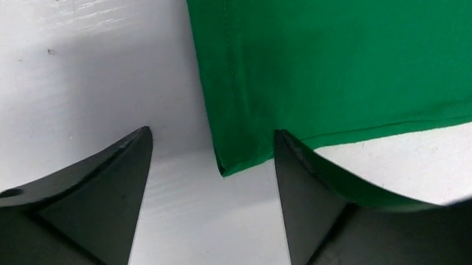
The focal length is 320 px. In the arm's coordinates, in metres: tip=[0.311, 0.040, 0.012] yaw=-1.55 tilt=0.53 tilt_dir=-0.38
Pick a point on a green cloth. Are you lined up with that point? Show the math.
Green cloth: pixel (338, 8)
Spot straight below the gripper: (208, 128)
Error right in the picture ~ 0.060 m
Error up in the picture ~ 0.056 m
Picture right, in the arm's axes = (cos(yaw), sin(yaw)) = (cos(-1.55), sin(-1.55)) = (0.021, -1.000)
Picture up, in the arm's axes = (-sin(yaw), cos(yaw)) = (1.000, 0.021)
Move = error right * picture right + error up * picture up = 0.060 * (0.021, -1.000) + 0.056 * (1.000, 0.021) = (0.057, -0.059) m
New position = tip + move = (0.311, 0.040) + (0.057, -0.059) = (0.368, -0.019) m
Length of the move = sqrt(0.057**2 + (-0.059)**2) = 0.082 m
Lined up (within 0.02 m)? 0.082 >= 0.02, so no
